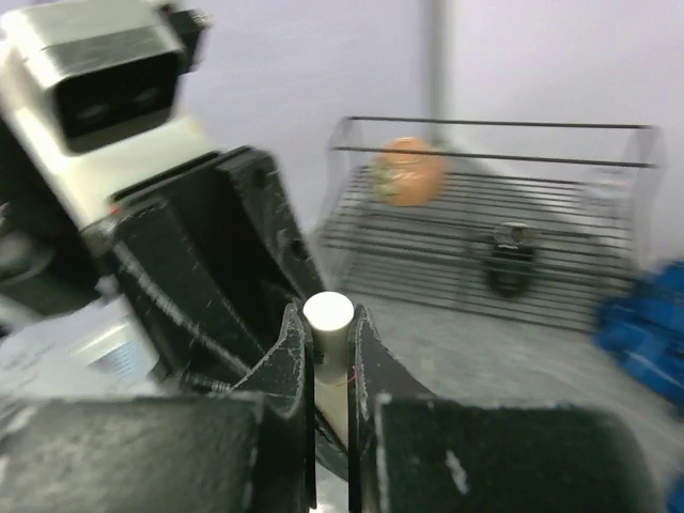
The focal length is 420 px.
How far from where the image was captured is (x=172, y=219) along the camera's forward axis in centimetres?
15.1

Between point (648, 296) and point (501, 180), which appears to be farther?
point (501, 180)

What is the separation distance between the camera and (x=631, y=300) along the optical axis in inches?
22.93

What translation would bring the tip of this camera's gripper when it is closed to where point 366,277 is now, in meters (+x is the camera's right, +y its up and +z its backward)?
(0.051, -0.017, -0.642)

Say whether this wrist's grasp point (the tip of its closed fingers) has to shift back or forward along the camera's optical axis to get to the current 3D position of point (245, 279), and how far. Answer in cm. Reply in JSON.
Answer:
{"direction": "forward", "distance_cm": 4.1}

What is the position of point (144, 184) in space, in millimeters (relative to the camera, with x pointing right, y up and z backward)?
(-75, 28, -159)

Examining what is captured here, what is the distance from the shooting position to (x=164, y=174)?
0.163 metres

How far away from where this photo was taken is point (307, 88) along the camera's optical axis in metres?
0.766

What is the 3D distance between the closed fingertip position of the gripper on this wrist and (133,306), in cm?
7.9

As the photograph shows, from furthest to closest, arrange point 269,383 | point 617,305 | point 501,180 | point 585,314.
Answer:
point 501,180, point 585,314, point 617,305, point 269,383

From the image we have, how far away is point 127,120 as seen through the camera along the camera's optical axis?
14.9cm

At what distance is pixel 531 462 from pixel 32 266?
26.9 centimetres

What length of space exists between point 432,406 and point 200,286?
13.4 cm

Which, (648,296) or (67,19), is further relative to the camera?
(648,296)

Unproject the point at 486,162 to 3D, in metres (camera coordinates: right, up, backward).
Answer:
(0.323, 0.208, -0.917)

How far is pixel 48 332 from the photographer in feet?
2.486

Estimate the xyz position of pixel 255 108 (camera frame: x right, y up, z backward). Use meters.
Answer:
(-0.148, 0.262, -0.732)

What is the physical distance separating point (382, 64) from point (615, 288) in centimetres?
57.9

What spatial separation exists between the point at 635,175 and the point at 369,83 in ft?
1.631

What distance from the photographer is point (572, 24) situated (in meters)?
0.601

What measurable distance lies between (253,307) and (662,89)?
2.090 ft

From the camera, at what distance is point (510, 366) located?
2.090 ft

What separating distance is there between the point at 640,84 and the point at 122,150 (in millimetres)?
675

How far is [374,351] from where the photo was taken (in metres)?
0.101

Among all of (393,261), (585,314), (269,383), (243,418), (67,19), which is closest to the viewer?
(243,418)

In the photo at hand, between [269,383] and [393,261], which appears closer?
[269,383]

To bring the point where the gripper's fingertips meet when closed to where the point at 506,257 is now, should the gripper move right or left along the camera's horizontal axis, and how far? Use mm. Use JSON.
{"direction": "right", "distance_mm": 255}
